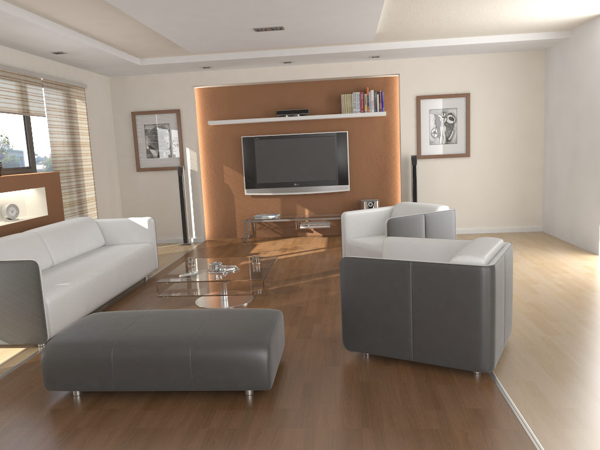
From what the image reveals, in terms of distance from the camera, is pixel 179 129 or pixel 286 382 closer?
pixel 286 382

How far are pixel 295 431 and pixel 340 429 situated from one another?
218mm

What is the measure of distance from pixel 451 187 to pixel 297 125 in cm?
243

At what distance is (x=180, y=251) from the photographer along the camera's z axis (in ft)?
23.6

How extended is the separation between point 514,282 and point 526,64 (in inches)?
146

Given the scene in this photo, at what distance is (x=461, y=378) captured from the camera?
2.95m

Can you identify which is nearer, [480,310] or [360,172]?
[480,310]

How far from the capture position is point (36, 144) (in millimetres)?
6233

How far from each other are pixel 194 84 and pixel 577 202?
17.6 ft

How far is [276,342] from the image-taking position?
9.85 ft

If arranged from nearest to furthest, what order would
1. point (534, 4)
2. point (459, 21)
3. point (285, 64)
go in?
point (534, 4) < point (459, 21) < point (285, 64)

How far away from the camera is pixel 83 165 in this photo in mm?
6795

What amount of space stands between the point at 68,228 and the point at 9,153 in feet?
4.30

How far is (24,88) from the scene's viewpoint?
5.60m

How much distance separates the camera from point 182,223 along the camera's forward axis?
7.66 meters

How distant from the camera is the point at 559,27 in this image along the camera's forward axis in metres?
6.10

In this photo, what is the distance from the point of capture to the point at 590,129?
5878mm

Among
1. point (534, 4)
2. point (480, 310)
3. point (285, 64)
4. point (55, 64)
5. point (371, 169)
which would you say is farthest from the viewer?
point (371, 169)

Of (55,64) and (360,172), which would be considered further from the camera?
(360,172)

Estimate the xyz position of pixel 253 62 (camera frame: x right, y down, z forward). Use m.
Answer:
(-0.63, -2.19, 6.99)

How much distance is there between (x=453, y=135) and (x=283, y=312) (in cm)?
431

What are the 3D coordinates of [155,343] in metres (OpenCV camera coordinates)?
(-0.78, 0.64, 2.82)

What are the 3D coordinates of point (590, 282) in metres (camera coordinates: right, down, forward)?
(2.66, 0.52, 4.76)
